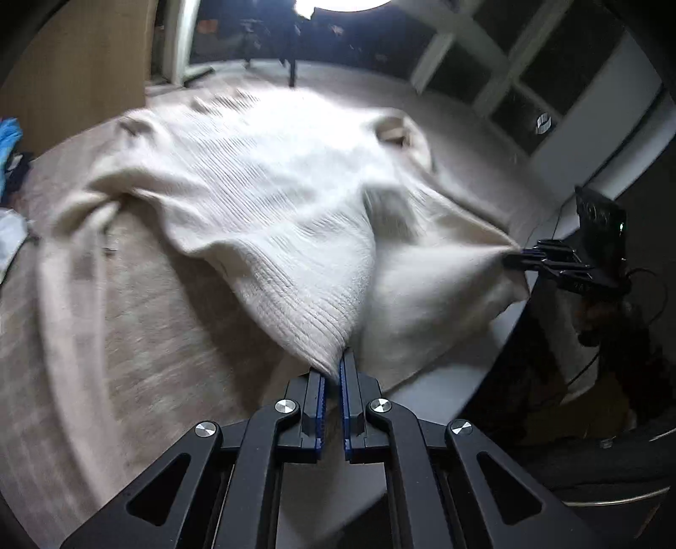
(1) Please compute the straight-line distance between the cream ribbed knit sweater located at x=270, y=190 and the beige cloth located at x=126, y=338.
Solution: ~191 millimetres
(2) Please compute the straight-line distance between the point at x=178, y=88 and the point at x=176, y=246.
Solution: ~406 millimetres
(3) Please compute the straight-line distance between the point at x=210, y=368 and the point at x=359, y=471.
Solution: ~135 millimetres
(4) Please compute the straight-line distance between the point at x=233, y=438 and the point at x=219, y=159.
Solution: ~283 millimetres
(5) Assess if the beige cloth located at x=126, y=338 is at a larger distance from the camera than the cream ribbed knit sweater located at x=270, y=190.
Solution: no
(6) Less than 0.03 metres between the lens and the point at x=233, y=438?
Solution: no
